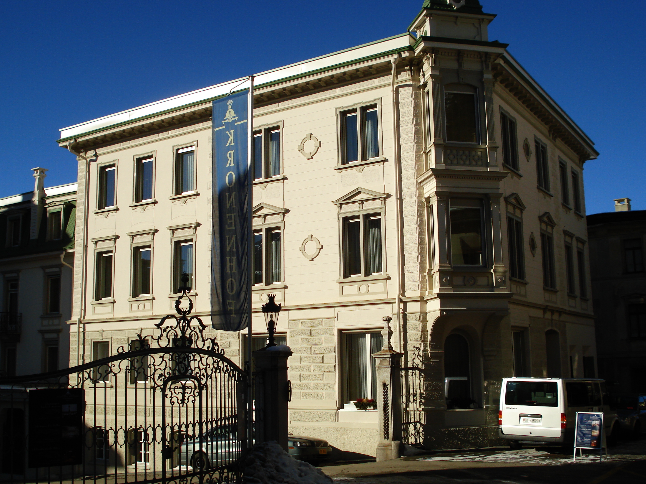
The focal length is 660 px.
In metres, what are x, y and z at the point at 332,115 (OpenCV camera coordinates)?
(0.33, -4.33, 22.44)

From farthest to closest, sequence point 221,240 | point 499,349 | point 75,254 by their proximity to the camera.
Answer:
1. point 75,254
2. point 499,349
3. point 221,240

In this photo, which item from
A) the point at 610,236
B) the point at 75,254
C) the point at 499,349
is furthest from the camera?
the point at 610,236

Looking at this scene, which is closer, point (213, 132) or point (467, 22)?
point (213, 132)

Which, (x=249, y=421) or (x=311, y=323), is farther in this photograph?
(x=311, y=323)

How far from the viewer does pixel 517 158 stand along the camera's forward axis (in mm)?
23362

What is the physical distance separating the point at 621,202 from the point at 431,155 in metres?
28.4

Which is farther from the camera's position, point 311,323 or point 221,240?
point 311,323

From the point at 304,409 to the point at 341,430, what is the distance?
1556 mm

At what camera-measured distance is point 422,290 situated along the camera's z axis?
2011 cm

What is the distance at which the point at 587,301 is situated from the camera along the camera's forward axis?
96.8ft

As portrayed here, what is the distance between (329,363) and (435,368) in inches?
138

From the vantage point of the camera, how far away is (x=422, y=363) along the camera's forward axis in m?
19.8

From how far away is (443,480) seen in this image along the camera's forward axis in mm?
12730

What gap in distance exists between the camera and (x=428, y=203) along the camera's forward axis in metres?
20.4

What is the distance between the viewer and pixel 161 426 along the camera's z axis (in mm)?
10035

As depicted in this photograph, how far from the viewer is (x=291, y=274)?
2246cm

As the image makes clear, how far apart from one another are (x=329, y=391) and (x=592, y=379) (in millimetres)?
7872

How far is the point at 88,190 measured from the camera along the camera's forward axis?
27.9m

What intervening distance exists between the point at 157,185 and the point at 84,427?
56.9 ft

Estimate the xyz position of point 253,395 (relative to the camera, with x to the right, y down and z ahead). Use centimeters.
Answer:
(-132, 288, 1234)

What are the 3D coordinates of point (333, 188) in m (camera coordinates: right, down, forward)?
(0.35, -1.80, 22.03)

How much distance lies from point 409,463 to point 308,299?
733cm
